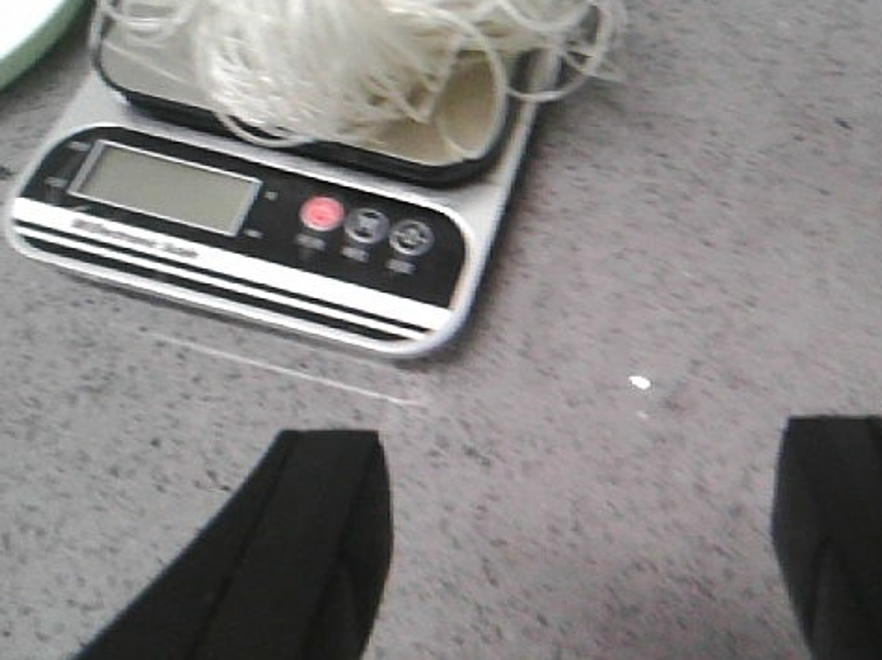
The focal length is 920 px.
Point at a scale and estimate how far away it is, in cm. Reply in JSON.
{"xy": [329, 241], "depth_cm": 28.6}
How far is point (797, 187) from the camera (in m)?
0.33
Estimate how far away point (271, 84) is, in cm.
27.6
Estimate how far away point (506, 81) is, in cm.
30.6
